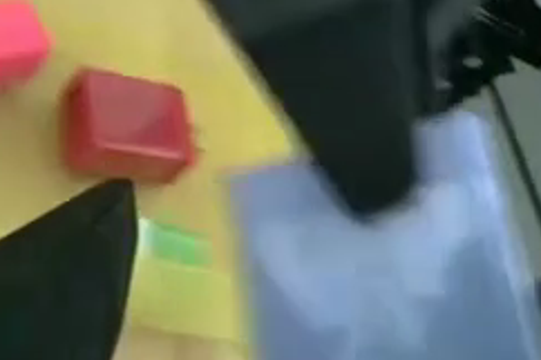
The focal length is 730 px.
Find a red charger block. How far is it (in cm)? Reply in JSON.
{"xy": [128, 135], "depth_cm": 32.8}
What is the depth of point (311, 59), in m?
0.120
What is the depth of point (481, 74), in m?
0.758
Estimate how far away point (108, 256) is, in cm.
9.3
